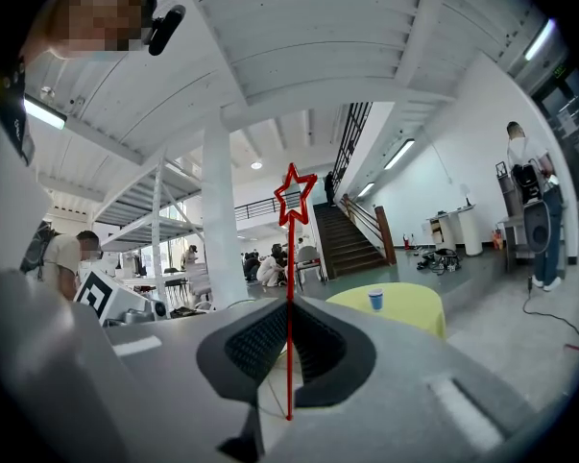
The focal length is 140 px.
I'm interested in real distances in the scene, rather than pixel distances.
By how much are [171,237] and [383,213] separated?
3.585 m

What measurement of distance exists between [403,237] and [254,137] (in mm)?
7166

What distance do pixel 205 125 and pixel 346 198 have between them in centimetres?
447.9

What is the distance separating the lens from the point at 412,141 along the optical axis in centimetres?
190.1

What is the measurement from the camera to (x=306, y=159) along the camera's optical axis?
23.351ft

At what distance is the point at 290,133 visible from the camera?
611.0 cm

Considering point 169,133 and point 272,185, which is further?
point 272,185

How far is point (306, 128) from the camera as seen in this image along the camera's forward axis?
223.97 inches

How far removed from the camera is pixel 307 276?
3556 millimetres

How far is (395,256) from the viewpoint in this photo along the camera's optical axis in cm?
256.8

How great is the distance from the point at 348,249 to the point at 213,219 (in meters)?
3.197

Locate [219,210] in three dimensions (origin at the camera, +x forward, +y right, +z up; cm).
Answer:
(113.3, -58.3, 16.9)

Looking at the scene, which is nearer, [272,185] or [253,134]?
[253,134]

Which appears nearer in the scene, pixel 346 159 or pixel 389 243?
pixel 389 243

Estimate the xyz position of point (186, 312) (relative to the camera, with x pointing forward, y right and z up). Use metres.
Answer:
(0.909, -0.790, -0.631)

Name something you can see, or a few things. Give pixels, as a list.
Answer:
- star stick [291, 261]

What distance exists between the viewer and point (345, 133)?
11.268ft

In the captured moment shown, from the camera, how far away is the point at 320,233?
2875 mm
